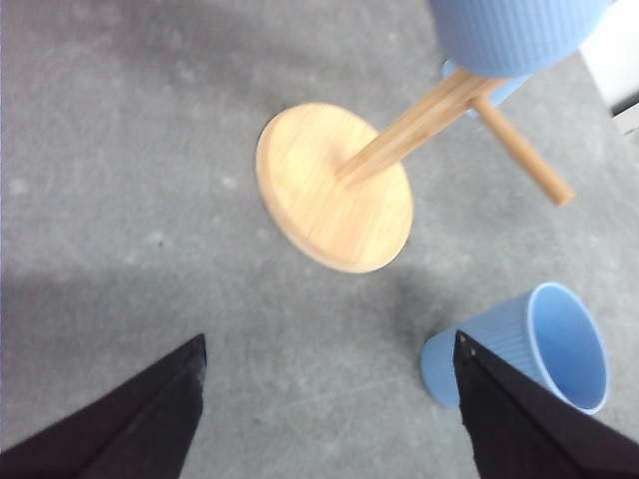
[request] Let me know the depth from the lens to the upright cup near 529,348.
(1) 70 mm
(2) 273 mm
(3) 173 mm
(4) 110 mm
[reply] 2
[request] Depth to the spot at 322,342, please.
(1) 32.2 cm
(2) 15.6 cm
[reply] 1
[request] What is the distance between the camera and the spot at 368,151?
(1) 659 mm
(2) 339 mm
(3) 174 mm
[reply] 2
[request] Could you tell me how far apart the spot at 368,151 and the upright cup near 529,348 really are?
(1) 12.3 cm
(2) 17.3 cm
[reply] 2
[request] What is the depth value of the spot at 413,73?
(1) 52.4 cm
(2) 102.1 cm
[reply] 1
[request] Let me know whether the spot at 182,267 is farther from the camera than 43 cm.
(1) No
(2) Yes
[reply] 1
